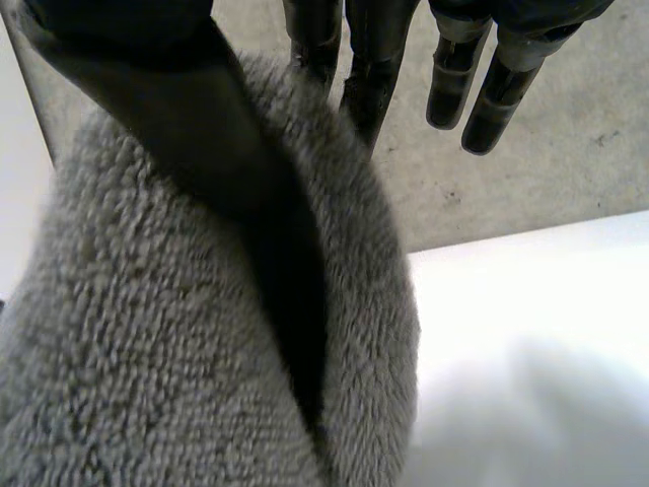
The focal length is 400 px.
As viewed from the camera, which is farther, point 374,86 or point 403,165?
point 403,165

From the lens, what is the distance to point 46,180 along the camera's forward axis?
83.6 cm

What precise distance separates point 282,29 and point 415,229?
388 mm

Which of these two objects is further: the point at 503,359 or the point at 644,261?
the point at 644,261

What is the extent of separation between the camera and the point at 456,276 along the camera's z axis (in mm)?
461

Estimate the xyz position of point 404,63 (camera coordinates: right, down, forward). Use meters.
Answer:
(0.123, -0.262, 0.590)

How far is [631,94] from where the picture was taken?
511mm

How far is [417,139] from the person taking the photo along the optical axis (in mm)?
610

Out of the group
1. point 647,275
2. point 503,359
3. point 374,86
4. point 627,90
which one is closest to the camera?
point 374,86

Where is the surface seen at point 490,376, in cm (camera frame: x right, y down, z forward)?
(10.9, 8.8, 25.6)

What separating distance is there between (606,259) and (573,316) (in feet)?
0.48

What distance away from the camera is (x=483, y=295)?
381mm

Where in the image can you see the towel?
(152, 355)

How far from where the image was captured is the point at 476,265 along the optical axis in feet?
1.58

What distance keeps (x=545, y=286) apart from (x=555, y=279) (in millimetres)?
21

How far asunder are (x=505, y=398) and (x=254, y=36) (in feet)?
2.12

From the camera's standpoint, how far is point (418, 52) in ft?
1.91

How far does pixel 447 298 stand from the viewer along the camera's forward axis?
39.5 cm
